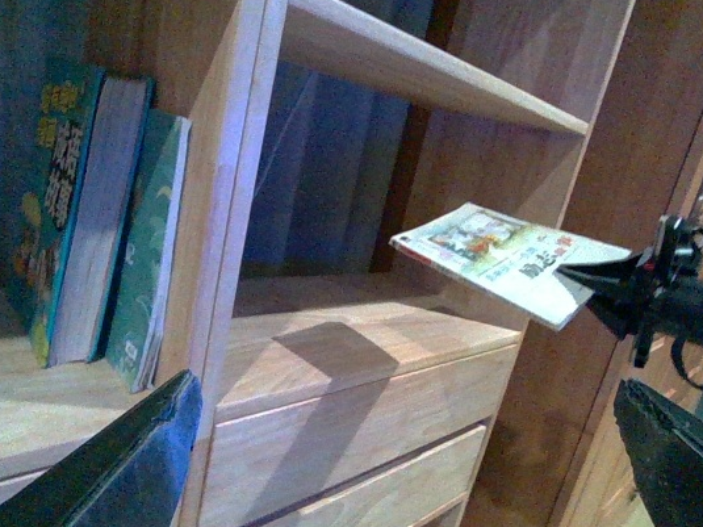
Estimate the real-world distance between the paperback at (505,258) and the teal books at (84,225).
35.8cm

camera to pixel (394,53) distance pls
46.3cm

Is the paperback at (505,258) less than 100cm from the camera? Reply YES or NO.
YES

